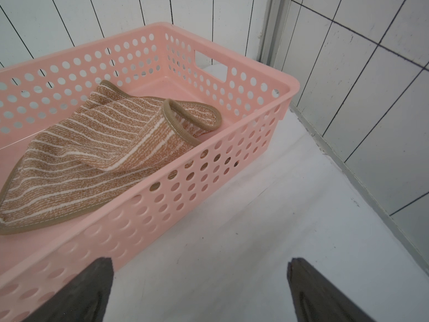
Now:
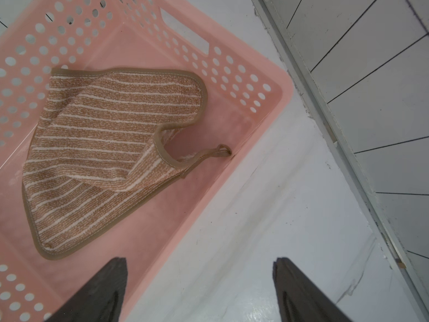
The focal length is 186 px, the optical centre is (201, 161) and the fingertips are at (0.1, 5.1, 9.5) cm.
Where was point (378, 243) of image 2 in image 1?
out of view
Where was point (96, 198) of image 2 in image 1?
[83, 180]
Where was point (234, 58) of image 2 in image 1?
[247, 72]
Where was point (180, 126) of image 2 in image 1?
[190, 119]
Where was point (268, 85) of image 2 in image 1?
[276, 89]
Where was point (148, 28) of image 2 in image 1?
[183, 74]
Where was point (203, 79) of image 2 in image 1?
[219, 110]
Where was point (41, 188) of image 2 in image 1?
[38, 156]
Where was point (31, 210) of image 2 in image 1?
[13, 178]
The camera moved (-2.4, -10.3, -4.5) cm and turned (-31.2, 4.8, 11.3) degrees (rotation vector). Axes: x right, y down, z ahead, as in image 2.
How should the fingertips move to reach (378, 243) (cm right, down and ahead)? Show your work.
Match in image 1: out of view, so can't triangulate
Estimated depth ≈ 22.2 cm
Right of the camera ≈ 21.2 cm
Down from the camera ≈ 9.1 cm
Offset = (right, down, depth) - fingertips = (21.2, 9.1, 22.2) - (0.1, 5.1, 9.5) = (21.1, 4.0, 12.7) cm
Would the fingertips close on that exact spot? no
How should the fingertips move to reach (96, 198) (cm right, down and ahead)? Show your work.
Match in image 1: (83, 180)
Lens distortion: small
With the camera's turn undone = (83, 180) rotated by (31.2, -4.8, -11.3) degrees = (47, 101)
Parallax in y = 101 - 198 = -97 px
Pixels from centre = 101 - 161 = -60 px
Depth = (focal length * move down - pixels from centre * move ahead) / parallax = (186 * (-10.3) - (-60) * (-4.5)) / (-97) = (-1915.8 - 270) / (-97) = -2185.8 / (-97) = 22.5 cm
Right of the camera ≈ -12.8 cm
Down from the camera ≈ 4.2 cm
Offset = (right, down, depth) - fingertips = (-12.8, 4.2, 22.5) - (0.1, 5.1, 9.5) = (-12.9, -0.9, 13.0) cm
Would the fingertips close on that exact spot? no
